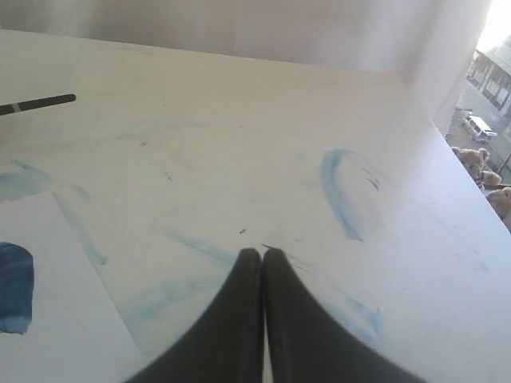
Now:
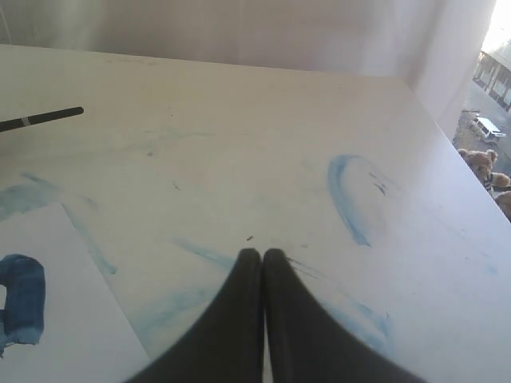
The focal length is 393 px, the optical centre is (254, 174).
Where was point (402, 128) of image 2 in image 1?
[397, 125]
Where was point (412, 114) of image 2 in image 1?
[407, 111]
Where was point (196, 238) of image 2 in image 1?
[188, 230]
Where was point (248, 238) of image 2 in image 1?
[241, 231]
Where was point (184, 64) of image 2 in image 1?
[179, 53]
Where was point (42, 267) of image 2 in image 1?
[31, 256]
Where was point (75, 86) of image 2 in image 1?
[67, 73]
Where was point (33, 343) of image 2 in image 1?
[21, 333]
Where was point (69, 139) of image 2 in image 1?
[60, 126]
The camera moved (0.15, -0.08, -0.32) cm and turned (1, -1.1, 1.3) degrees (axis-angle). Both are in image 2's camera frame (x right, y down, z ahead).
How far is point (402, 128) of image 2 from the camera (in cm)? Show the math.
Same point in image 1: (397, 125)
Lens distortion: small
Corrected for the turn = (397, 125) rotated by (-1, 1.1, -1.3) degrees = (404, 128)
Parallax in x = 404 − 402 = 2 px, too small to triangulate
Estimated depth ≈ 56.9 cm
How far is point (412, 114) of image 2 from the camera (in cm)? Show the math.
Same point in image 1: (407, 111)
Lens distortion: small
Corrected for the turn = (407, 111) rotated by (-1, 1.1, -1.3) degrees = (414, 114)
Parallax in x = 414 − 412 = 2 px, too small to triangulate
Estimated depth ≈ 61.3 cm
